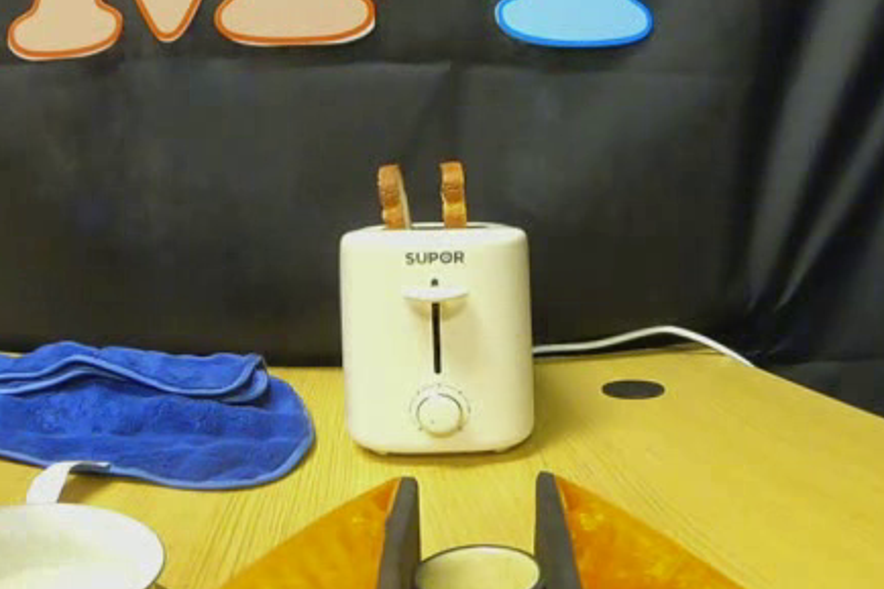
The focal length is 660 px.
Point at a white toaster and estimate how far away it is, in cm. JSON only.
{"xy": [432, 282], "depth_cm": 44.2}
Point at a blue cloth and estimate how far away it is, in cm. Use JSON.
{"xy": [188, 418], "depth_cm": 45.9}
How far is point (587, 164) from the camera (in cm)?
70.2
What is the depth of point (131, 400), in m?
0.459
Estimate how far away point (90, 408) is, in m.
0.442
